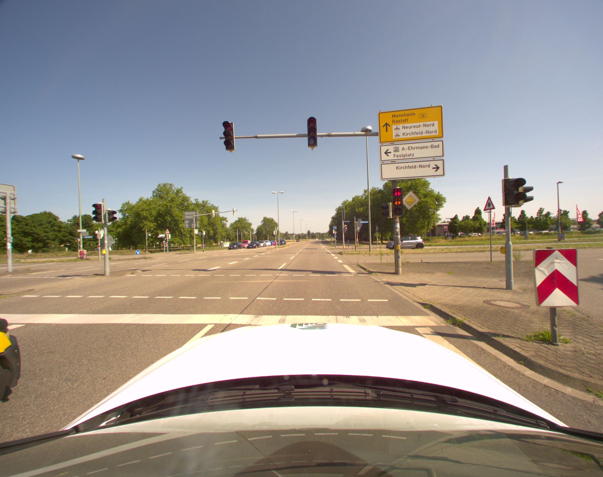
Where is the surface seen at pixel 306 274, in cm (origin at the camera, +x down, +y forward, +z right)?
(160, 974, 1)

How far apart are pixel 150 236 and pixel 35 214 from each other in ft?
111

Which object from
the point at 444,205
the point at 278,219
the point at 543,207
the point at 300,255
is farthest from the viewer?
the point at 543,207

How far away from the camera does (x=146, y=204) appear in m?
51.3

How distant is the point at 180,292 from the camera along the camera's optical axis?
6.76 metres

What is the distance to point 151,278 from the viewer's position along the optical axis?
9.24 metres

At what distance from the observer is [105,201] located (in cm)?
1047

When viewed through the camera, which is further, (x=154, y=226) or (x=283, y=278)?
(x=154, y=226)

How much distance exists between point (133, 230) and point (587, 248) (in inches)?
2773

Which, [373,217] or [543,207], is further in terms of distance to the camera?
[543,207]

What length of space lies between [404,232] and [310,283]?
45686mm

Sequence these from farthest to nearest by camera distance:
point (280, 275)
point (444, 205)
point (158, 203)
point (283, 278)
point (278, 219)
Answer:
point (158, 203) → point (444, 205) → point (278, 219) → point (280, 275) → point (283, 278)

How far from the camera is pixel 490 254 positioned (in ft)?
55.2

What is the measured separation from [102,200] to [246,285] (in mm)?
8589

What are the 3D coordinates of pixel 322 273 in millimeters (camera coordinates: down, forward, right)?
(1583, 10026, 753)

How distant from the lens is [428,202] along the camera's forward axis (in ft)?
143

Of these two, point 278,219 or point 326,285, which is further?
point 278,219

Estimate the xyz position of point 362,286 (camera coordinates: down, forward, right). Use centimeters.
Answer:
(156, 729, 184)

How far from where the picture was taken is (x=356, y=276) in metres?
9.06

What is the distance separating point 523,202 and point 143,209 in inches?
2288

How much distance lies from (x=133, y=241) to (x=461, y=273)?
199ft

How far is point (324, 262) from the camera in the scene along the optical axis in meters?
14.7

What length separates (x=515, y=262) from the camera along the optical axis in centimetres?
1185
